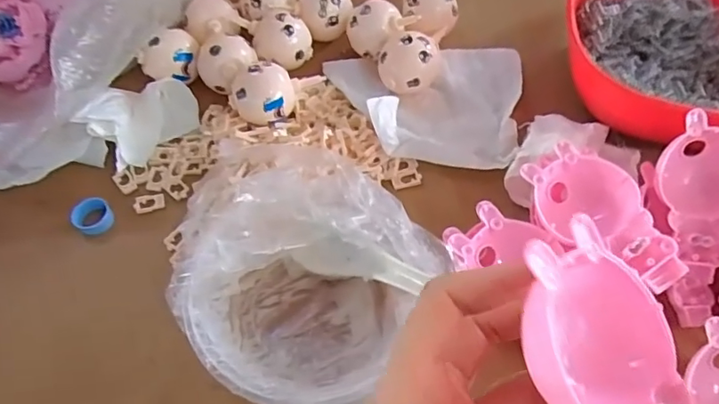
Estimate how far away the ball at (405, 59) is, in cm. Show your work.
Edges: (377, 62), (442, 62)
Actual size ≈ 5.2 cm
Size in the image = 442 - 377 = 65 px
Focal length ≈ 550 px
Depth = focal length · actual size / size in the image = 550 · 5.2 / 65 = 44.0 cm
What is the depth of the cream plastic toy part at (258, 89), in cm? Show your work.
Edges: (228, 94), (296, 94)
Actual size ≈ 5.3 cm
Size in the image = 296 - 228 = 68 px
Depth = focal length · actual size / size in the image = 550 · 5.3 / 68 = 42.9 cm
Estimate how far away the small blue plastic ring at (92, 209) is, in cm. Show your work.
Edges: (69, 217), (114, 217)
Actual size ≈ 3.3 cm
Size in the image = 114 - 69 = 45 px
Depth = focal length · actual size / size in the image = 550 · 3.3 / 45 = 40.3 cm
